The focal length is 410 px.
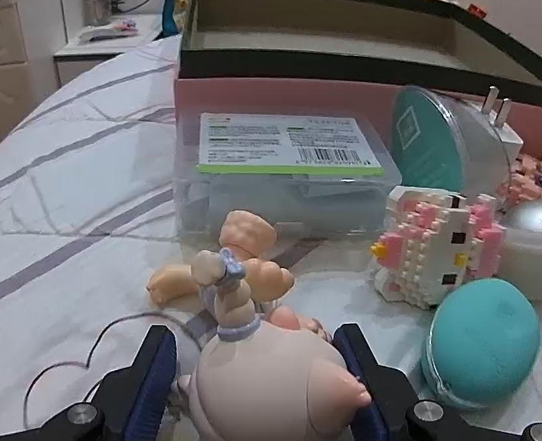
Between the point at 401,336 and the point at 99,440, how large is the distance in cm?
10.2

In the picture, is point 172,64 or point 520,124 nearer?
point 520,124

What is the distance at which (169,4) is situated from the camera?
1112 millimetres

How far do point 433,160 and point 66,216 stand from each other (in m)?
0.157

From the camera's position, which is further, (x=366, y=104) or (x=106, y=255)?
(x=366, y=104)

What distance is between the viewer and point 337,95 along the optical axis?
18.2 cm

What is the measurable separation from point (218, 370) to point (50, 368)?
0.207 ft

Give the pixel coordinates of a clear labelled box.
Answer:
(287, 166)

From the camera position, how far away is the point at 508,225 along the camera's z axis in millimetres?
146

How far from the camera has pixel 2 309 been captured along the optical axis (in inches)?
4.72

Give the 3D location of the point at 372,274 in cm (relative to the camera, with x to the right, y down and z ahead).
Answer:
(3.9, 2.1, 15.1)

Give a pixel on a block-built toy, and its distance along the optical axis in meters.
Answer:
(438, 245), 0.129 meters

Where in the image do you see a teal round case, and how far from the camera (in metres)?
(484, 344), 0.106 metres

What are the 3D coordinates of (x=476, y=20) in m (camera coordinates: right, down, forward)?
(0.207, -0.199, 0.332)

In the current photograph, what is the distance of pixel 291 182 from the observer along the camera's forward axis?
146 millimetres

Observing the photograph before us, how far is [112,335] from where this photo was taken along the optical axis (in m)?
0.120

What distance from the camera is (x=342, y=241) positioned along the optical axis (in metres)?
0.163

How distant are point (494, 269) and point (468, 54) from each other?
303 mm

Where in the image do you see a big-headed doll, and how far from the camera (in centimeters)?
[273, 390], 8.0 centimeters

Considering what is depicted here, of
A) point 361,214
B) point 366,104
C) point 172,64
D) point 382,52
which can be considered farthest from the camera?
point 382,52

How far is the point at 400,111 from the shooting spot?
18.3 centimetres
